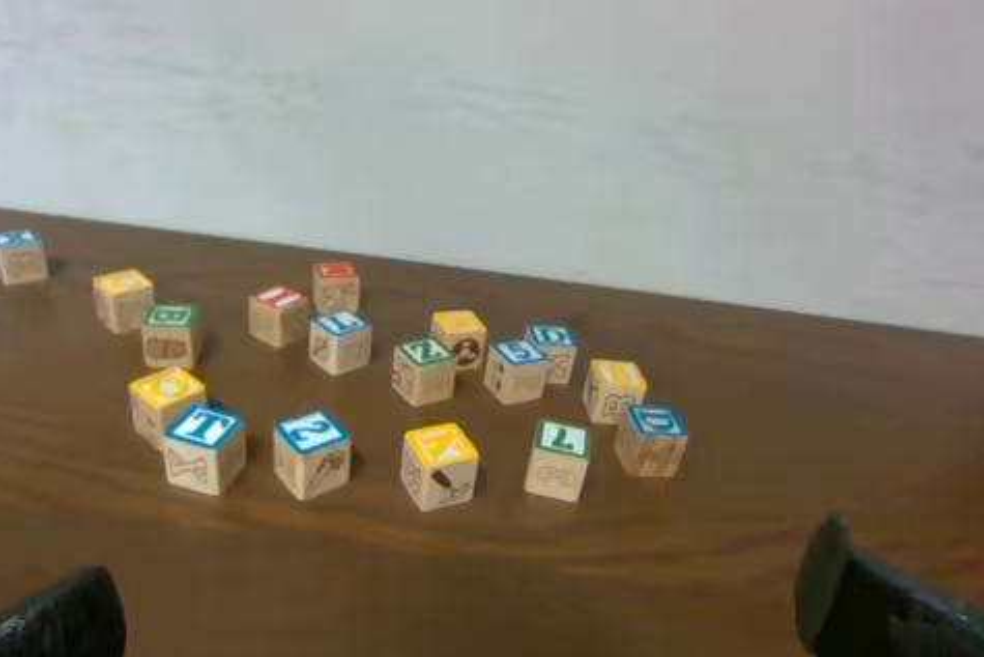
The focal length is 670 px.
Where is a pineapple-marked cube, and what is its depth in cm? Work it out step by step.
Position in the image: (168, 392)
Edge pixels: (135, 426), (187, 373)
Size in pixels = sqrt((187 - 135)**2 + (426 - 373)**2) = 74 px
Physical size ~ 3.9 cm
Depth = focal length * physical size / size in pixels = 670 * 3.9 / 74 = 35.3 cm
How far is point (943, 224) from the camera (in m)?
0.569
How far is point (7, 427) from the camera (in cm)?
35.9
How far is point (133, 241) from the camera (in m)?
0.580
